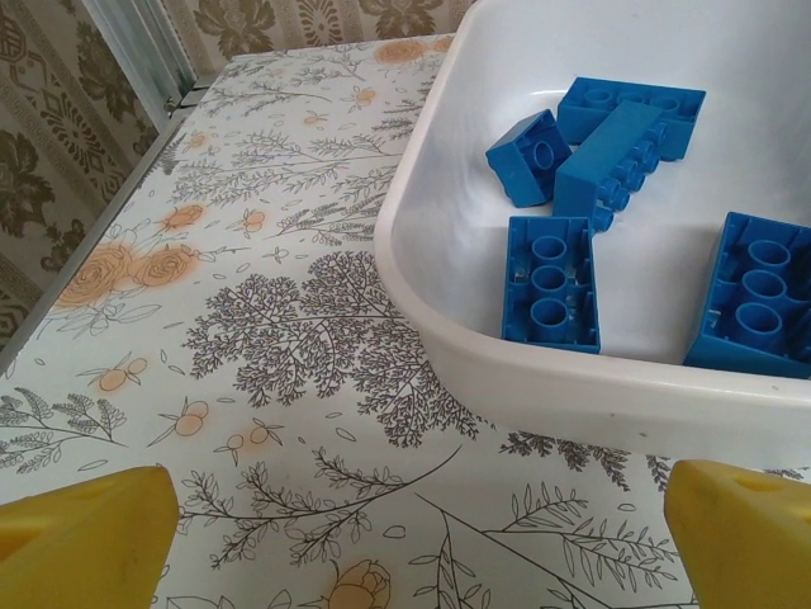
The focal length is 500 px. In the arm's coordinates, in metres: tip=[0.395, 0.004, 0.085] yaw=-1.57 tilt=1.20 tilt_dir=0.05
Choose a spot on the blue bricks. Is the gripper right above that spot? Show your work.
Blue bricks: at (550, 279)
Where the gripper would land: (448, 579)
Gap right in the image ≈ 0.045 m
Gap up in the image ≈ 0.094 m
Image right, in the arm's axes = (cos(yaw), sin(yaw)) = (cos(-1.57), sin(-1.57)) = (0.001, -1.000)
Image up, in the arm's axes = (-sin(yaw), cos(yaw)) = (1.000, 0.001)
Move = gap right × image right + gap up × image up = 0.045 × (0.001, -1.000) + 0.094 × (1.000, 0.001) = (0.094, -0.045) m
Goal = tip + move = (0.395, 0.004) + (0.094, -0.045) = (0.489, -0.041) m
Length of the move = √(0.094² + (-0.045)²) = 0.104 m
Lined up (within 0.02 m)? 0.104 ≥ 0.02, so no
